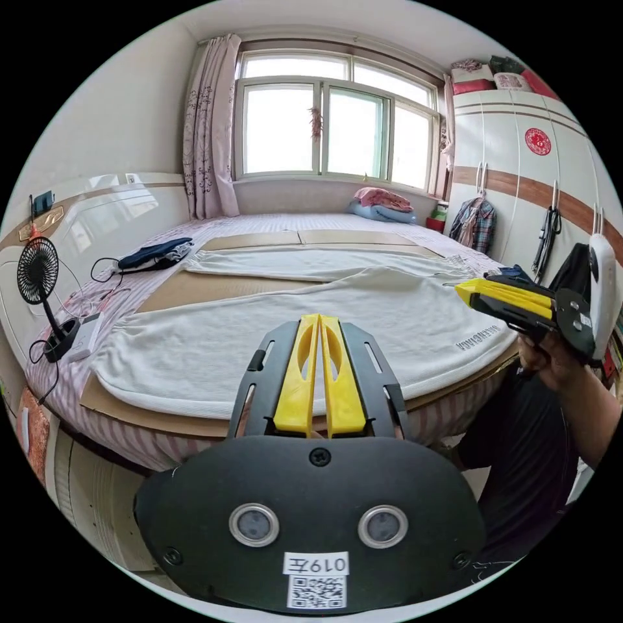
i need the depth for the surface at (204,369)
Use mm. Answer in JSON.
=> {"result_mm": 293}
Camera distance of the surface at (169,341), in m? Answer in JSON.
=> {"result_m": 0.333}
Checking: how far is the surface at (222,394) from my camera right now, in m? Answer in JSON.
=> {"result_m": 0.260}
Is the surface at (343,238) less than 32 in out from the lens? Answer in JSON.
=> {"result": false}
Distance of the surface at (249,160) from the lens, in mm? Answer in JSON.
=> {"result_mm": 2065}
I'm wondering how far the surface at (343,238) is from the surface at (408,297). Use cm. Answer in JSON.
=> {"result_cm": 72.4}
